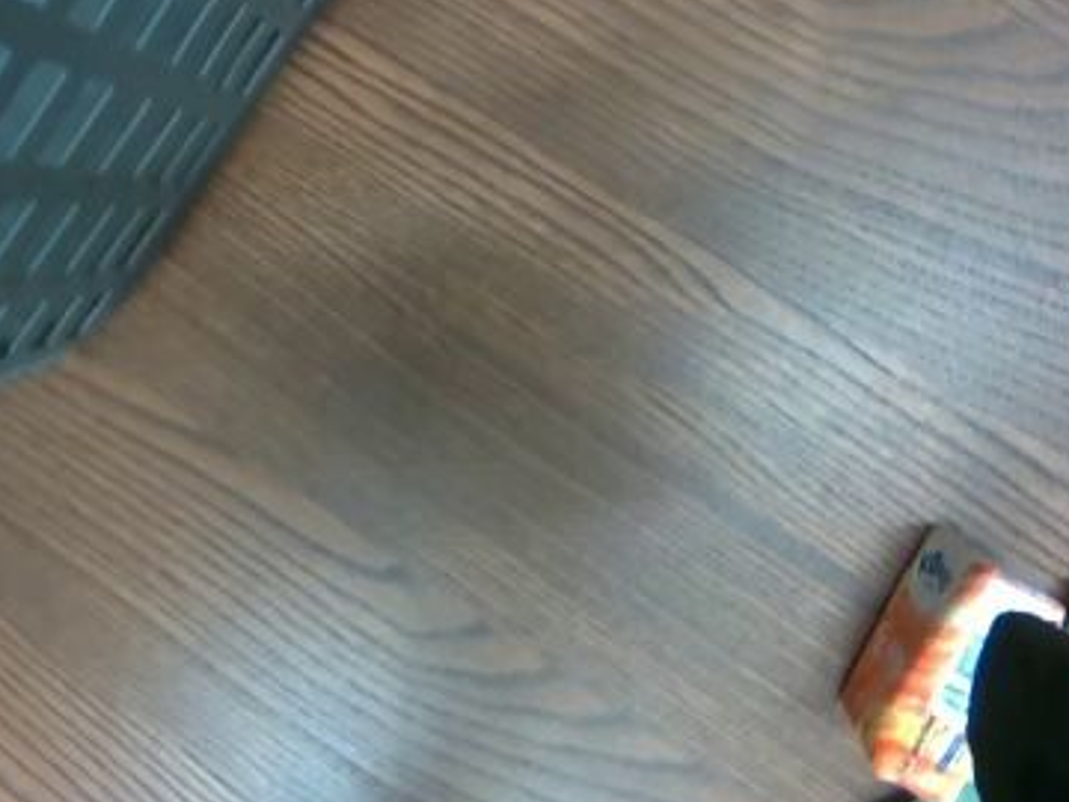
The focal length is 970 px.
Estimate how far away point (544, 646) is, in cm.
36.6
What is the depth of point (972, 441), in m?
0.337
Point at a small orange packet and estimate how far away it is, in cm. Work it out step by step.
Pixel: (910, 678)
Edges: (879, 778), (997, 571)
Size in pixels = sqrt((997 - 879)^2 + (778 - 571)^2) = 238 px
Real size: about 7.4 cm
Depth = focal length * real size / size in pixels = 970 * 7.4 / 238 = 30.2 cm
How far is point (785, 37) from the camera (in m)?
0.343
